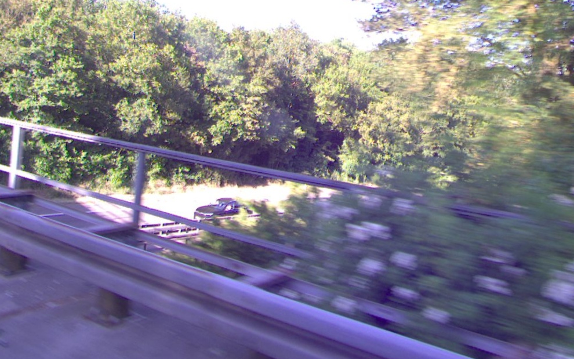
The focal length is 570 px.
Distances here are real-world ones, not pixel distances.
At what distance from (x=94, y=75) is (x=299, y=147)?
2977cm

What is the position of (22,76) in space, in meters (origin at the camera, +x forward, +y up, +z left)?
(42.56, 7.15, 18.80)

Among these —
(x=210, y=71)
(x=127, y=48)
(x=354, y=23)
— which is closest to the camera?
(x=354, y=23)

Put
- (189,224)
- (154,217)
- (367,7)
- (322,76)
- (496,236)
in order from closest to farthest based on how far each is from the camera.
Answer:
(496,236), (367,7), (189,224), (154,217), (322,76)

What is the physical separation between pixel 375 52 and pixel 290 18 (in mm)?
56288

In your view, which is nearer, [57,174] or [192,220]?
[192,220]

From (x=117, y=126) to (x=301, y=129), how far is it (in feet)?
89.0

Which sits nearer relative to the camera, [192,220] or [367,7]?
[367,7]

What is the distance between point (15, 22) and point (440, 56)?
4604 centimetres

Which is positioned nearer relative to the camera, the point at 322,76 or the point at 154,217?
the point at 154,217

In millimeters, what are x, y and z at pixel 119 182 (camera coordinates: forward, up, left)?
(47925, -203, 13411)

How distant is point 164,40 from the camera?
51.0m

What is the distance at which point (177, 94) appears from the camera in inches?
1984

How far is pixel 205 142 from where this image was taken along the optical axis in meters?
52.7

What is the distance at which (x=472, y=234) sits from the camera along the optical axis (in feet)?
12.1

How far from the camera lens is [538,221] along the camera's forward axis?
104 inches

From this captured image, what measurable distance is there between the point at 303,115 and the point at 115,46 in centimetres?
2807

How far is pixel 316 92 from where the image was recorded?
67.0 metres

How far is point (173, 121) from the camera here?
5490 cm

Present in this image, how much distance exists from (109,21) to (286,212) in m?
45.8

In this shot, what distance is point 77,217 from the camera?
38.8 metres

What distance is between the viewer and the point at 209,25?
56.5 m

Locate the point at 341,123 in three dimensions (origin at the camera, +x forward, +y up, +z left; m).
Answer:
(70.20, 6.63, -6.82)
